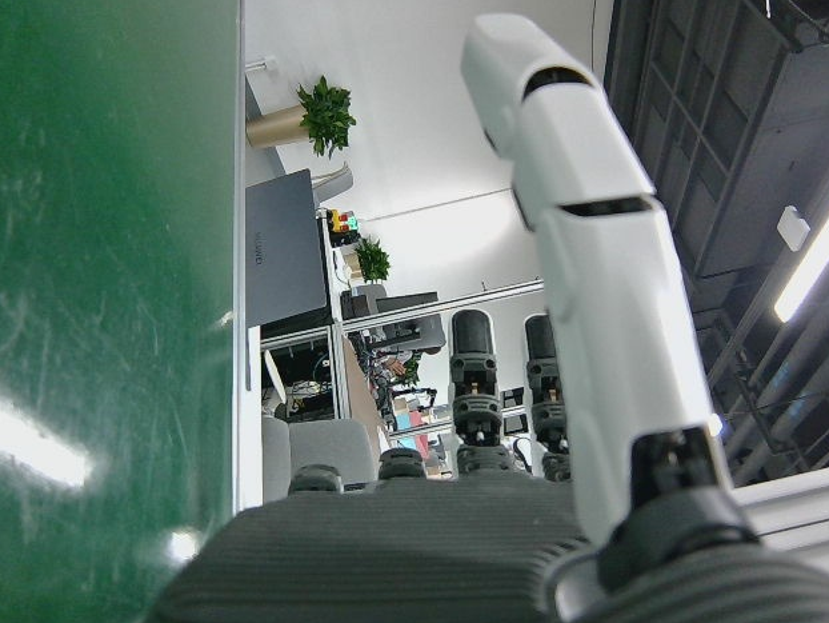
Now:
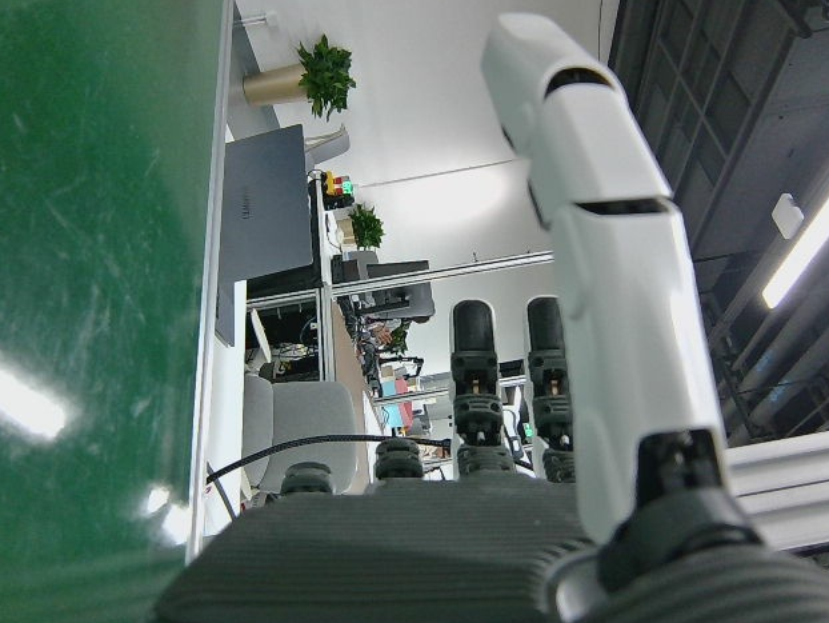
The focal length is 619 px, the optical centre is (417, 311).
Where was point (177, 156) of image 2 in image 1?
[202, 220]
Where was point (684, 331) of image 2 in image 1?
moved
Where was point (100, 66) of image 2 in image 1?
[129, 142]
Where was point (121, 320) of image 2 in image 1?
[160, 391]
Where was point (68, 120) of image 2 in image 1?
[103, 199]
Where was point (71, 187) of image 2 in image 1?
[109, 264]
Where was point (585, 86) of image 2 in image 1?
moved
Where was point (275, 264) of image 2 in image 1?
[289, 308]
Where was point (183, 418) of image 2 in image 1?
[220, 481]
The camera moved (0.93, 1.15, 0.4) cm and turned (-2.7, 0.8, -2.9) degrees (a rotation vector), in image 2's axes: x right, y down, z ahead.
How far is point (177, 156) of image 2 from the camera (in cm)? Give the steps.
Same point in image 1: (202, 220)
Lens distortion: small
With the camera's turn undone = (202, 220) rotated by (2.7, -0.8, 2.9) degrees = (196, 178)
Shift in y = 178 − 156 = 22 px
Pixels from centre = 178 − 311 = -133 px
Depth = (focal length × move down − pixels from centre × move ahead) ÷ shift = (619 × 1.15 − (-133) × 0.4) ÷ 22 = (711.85 − (-53.2)) ÷ 22 = 765.05 ÷ 22 = 34.8 cm
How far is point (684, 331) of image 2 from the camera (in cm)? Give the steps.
Same point in image 1: it moved, so can't triangulate
Depth ≈ 15.3 cm
